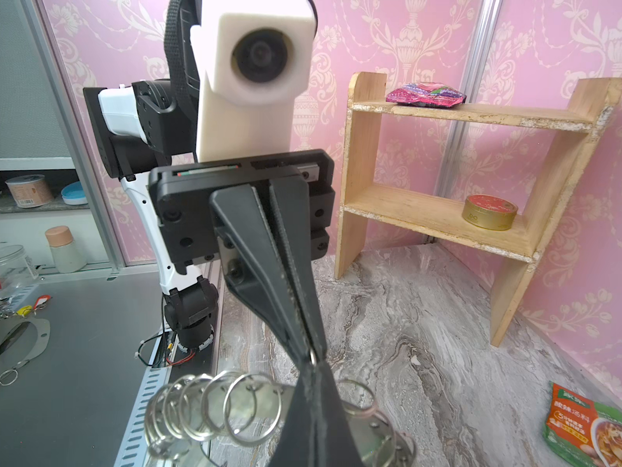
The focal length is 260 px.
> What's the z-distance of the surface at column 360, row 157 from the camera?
25.2in
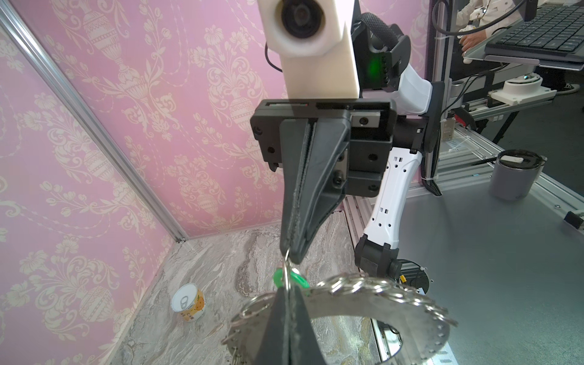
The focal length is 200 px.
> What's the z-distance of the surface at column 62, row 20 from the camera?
20.3in
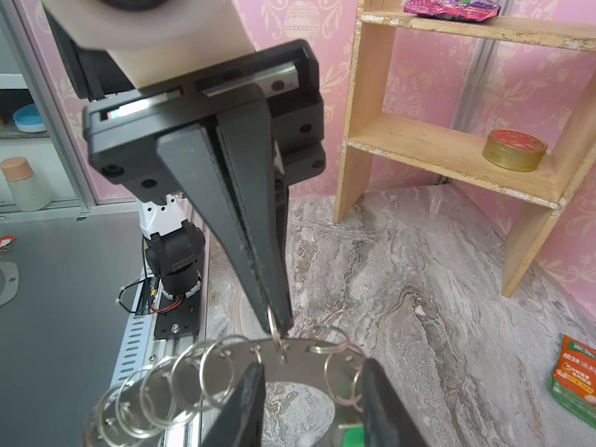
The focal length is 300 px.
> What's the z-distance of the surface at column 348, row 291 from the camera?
23.4in
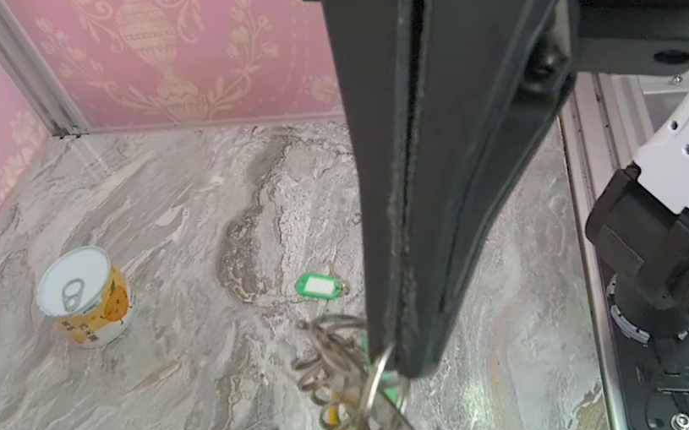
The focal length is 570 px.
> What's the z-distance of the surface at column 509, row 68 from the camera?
3.6in
